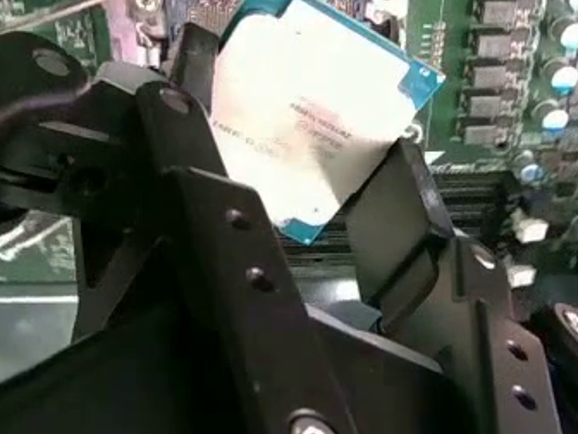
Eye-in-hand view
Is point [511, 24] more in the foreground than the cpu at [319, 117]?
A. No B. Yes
A
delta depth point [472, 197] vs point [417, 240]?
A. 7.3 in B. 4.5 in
B
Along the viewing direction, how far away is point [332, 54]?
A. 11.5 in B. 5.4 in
B
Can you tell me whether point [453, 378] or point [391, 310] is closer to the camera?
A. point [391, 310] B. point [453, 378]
B
